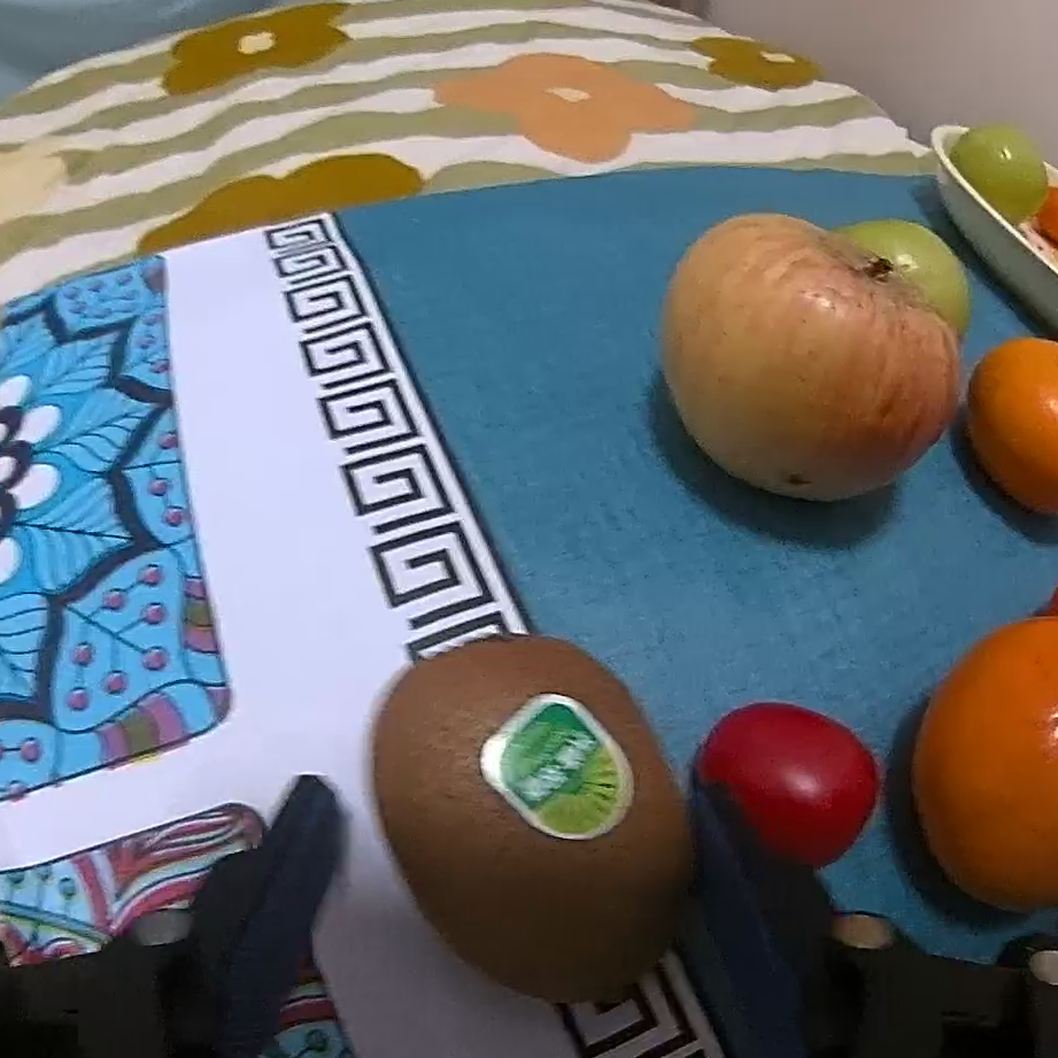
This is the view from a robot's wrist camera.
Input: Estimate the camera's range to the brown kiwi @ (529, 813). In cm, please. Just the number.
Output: 9.8
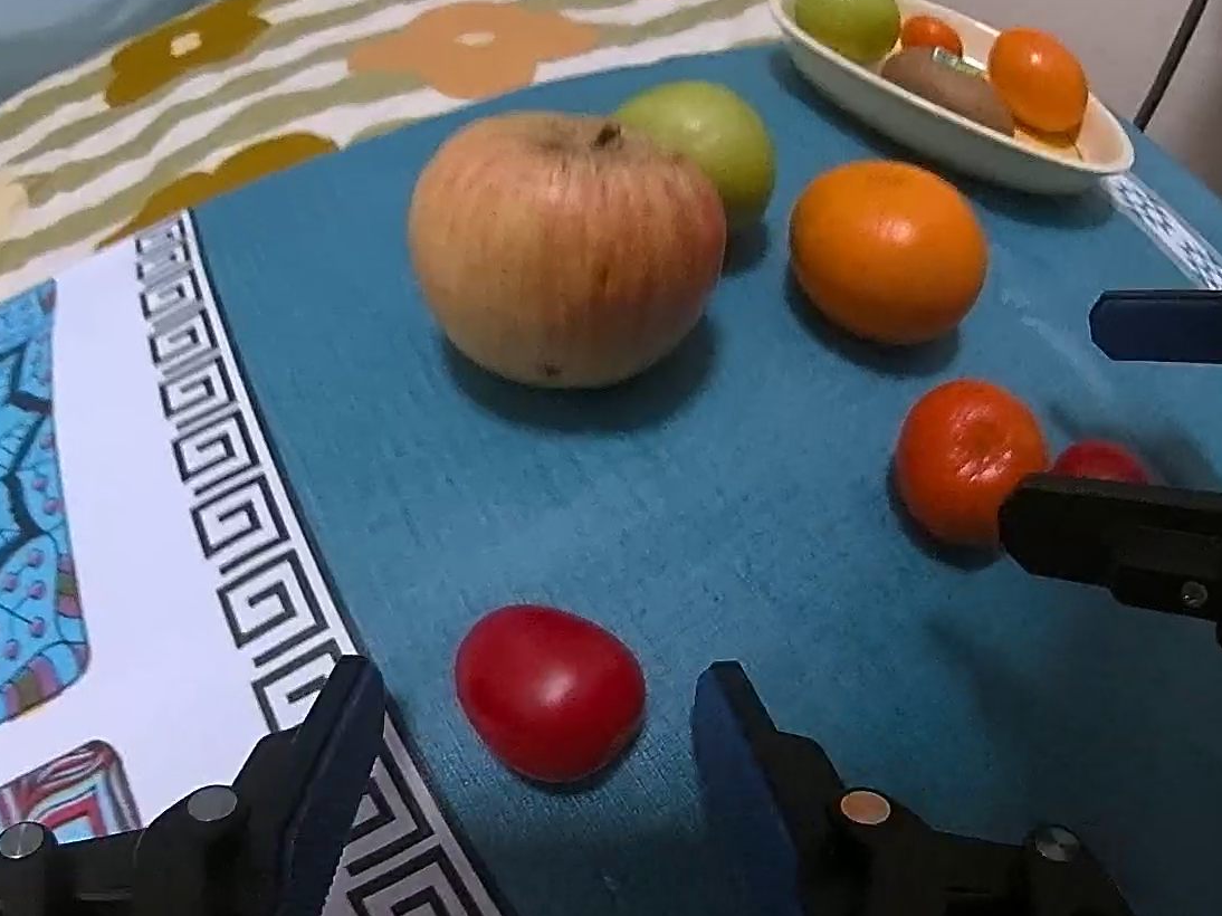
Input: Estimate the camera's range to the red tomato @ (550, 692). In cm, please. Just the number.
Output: 11.2
